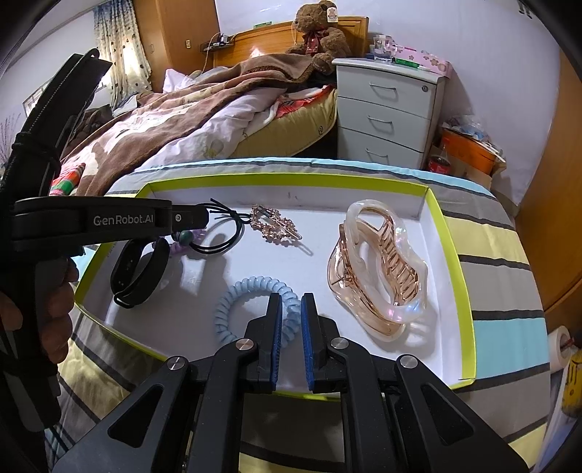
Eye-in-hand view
Q: Teleop here, how wide is the gold rhinestone clip so I can set the jaws, in cm?
A: 2.2 centimeters.
Q: How far is it from the gold rhinestone clip at (x=276, y=225) over to the bed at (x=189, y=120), in cm?
A: 68.7 centimeters.
